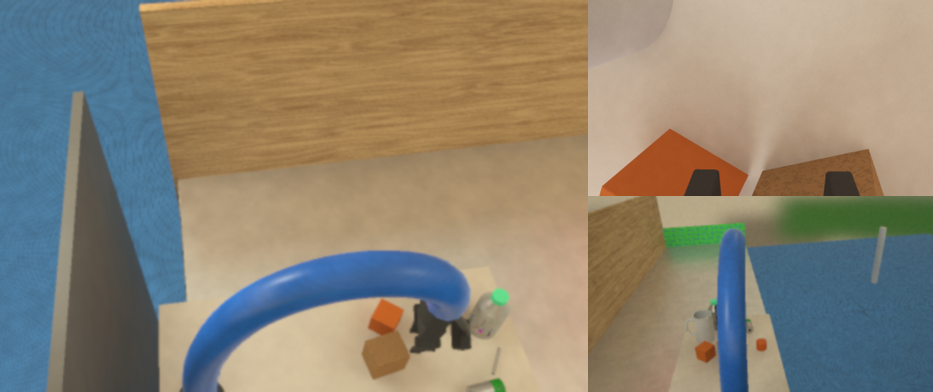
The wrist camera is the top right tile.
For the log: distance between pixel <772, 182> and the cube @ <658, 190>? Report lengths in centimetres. roughly 5.0 centimetres
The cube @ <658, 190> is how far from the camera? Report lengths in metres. Depth: 0.118 metres.
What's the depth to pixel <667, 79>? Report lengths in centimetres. Its depth is about 14.1 centimetres.
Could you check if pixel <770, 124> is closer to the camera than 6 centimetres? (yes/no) no
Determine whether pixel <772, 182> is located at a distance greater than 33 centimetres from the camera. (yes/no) no
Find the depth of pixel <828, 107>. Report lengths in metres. About 0.125 metres from the camera.
